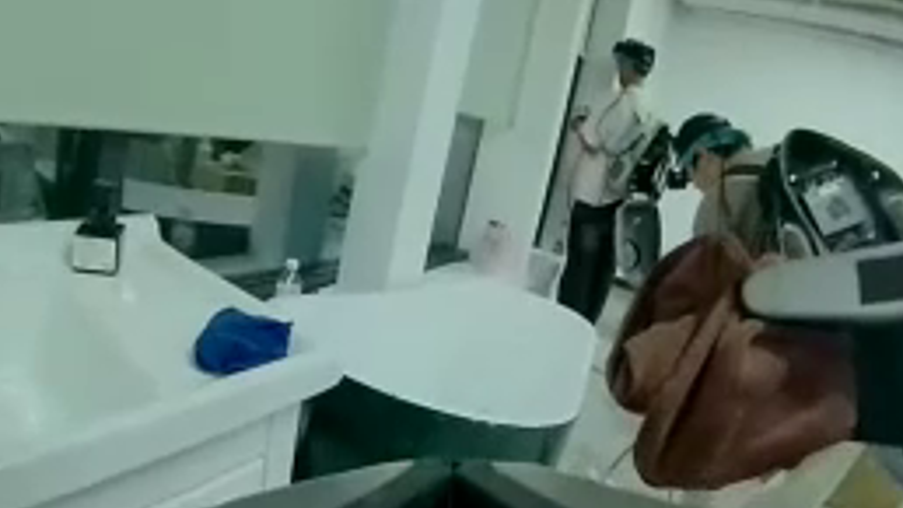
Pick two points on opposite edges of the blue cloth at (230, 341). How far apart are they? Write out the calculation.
Actual span ≈ 10.4 cm
Endpoints: (197, 341), (288, 341)
Span in the image = 288 − 197 = 91 px
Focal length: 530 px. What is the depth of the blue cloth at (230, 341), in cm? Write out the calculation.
Distance from the camera = focal length × actual span / span in the image = 530 × 10.4 / 91 = 60.6 cm
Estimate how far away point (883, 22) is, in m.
3.181
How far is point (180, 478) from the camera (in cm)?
49.3
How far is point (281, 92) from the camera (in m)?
1.262
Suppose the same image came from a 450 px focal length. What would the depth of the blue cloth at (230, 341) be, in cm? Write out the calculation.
Distance from the camera = focal length × actual span / span in the image = 450 × 10.4 / 91 = 51.4 cm
